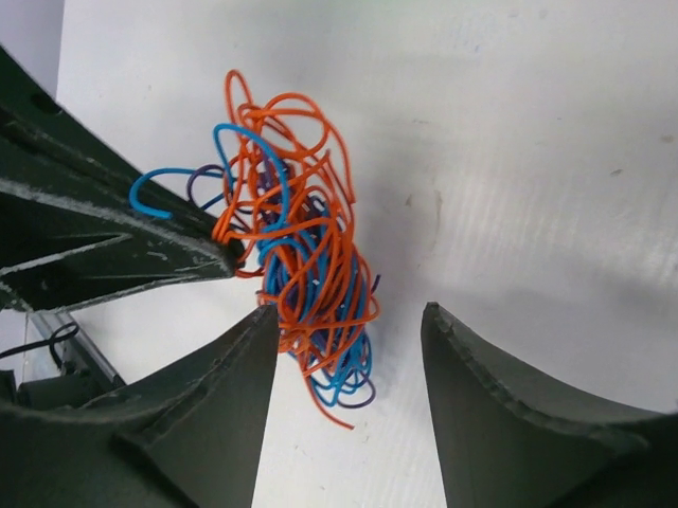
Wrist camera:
Would you say the point at column 441, row 150 sits under 4 inches away from the camera?
no
Would you say the point at column 289, row 396 sits under 20 inches away from the camera?
yes
Would you say the point at column 192, row 451 sits under 5 inches away from the camera?
yes
Would you say the point at column 67, row 69 sits under 9 inches away from the camera?
no
